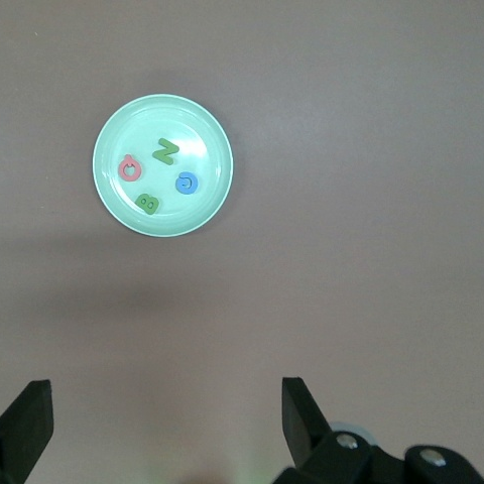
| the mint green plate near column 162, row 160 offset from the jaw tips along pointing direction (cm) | 42.4 |
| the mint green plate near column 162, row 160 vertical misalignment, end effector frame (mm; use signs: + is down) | -132 |
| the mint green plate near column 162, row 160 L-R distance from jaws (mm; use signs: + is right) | -29 |
